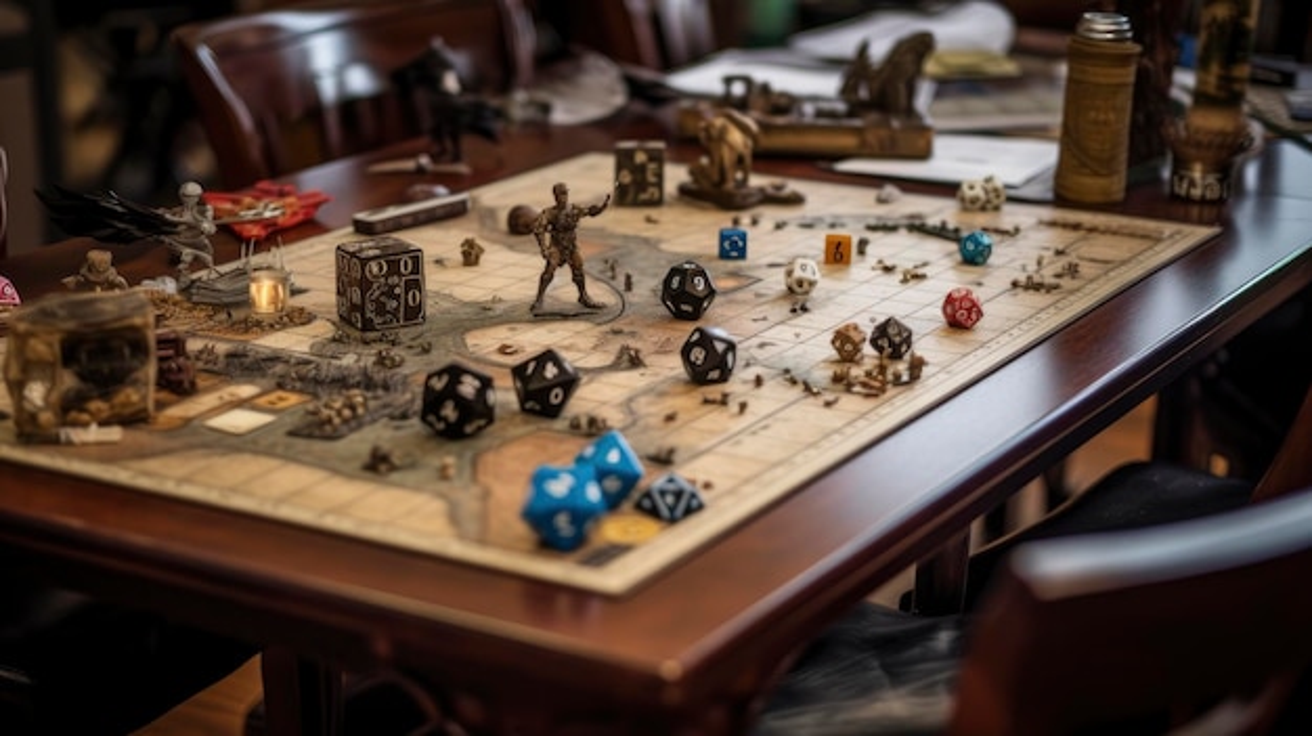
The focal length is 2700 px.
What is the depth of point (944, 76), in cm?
423.4
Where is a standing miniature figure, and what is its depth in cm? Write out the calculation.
Position in the image: (562, 242)
Opposite edges: (539, 311), (564, 185)
Size in the image = √((564 − 539)² + (311 − 185)²) = 128 px
Physical size ≈ 13.5 cm
Distance = focal length × physical size / size in the image = 2700 × 13.5 / 128 = 284.8 cm
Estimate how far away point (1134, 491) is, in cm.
332.0
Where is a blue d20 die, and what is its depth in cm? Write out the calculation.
Position in the image: (564, 504)
Opposite edges: (552, 548), (577, 464)
Size in the image = √((577 − 552)² + (548 − 464)²) = 88 px
Physical size ≈ 7.4 cm
Distance = focal length × physical size / size in the image = 2700 × 7.4 / 88 = 227.0 cm
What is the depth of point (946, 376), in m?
2.681
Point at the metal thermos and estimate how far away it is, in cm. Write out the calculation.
Position in the image: (1097, 110)
Opposite edges: (1088, 202), (1107, 13)
Size in the image = √((1107 − 1088)² + (202 − 13)²) = 190 px
Physical size ≈ 23.6 cm
Distance = focal length × physical size / size in the image = 2700 × 23.6 / 190 = 335.4 cm
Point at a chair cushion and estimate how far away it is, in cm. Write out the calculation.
Position in the image: (1118, 510)
Opposite edges: (971, 558), (1252, 483)
Size in the image = √((1252 − 971)² + (558 − 483)²) = 291 px
Physical size ≈ 35.5 cm
Distance = focal length × physical size / size in the image = 2700 × 35.5 / 291 = 329.4 cm
